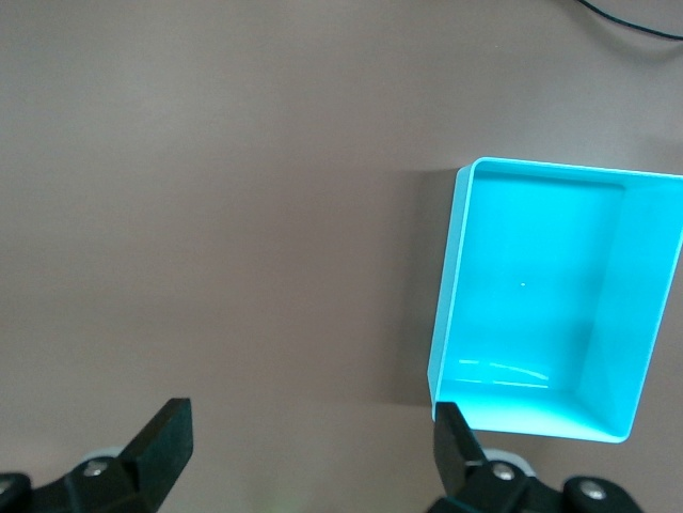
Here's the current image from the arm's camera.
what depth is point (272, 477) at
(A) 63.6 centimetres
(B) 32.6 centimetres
(A) 63.6 centimetres
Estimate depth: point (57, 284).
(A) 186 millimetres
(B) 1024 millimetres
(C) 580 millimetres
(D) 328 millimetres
(C) 580 millimetres
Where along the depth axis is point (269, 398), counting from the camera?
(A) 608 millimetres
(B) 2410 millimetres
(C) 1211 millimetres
(A) 608 millimetres
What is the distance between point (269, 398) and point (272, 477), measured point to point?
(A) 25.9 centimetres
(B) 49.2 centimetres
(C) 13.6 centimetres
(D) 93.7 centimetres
(C) 13.6 centimetres
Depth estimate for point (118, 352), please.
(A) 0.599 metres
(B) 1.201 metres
(A) 0.599 metres
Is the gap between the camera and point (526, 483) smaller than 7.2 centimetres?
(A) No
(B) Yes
(A) No
